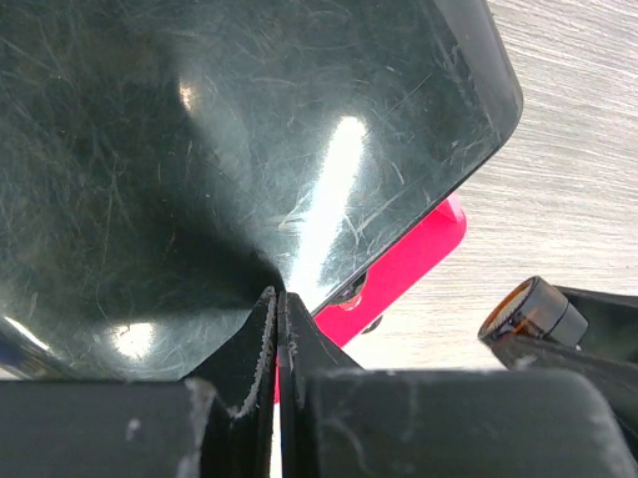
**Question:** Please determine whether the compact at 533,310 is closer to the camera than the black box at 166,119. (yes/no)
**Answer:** no

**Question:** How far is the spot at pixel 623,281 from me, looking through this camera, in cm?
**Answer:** 57.1 centimeters

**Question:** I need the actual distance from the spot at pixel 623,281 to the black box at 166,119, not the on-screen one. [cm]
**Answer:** 60.2 centimeters

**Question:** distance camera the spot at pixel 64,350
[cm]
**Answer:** 11.6 centimeters

